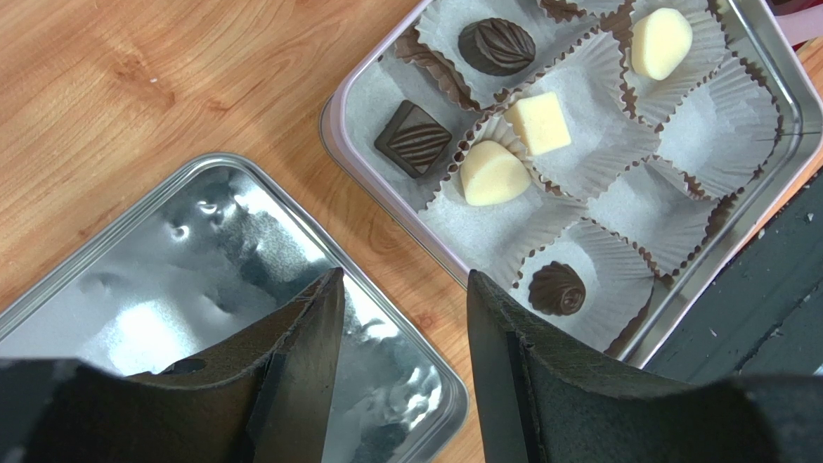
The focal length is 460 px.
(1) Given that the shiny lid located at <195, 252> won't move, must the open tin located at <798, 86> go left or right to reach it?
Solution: Left.
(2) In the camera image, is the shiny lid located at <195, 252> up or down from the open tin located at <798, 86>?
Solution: Down.
